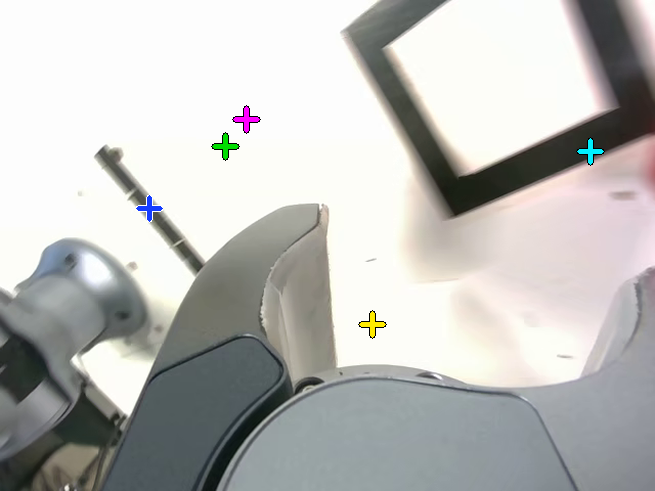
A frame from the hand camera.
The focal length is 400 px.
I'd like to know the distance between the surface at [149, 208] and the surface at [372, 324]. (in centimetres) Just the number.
17.7
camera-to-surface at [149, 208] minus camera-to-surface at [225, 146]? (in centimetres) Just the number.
5.0
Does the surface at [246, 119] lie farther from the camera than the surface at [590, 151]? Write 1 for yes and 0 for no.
1
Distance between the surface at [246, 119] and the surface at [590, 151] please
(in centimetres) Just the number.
16.8
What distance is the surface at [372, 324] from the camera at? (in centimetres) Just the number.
26.8
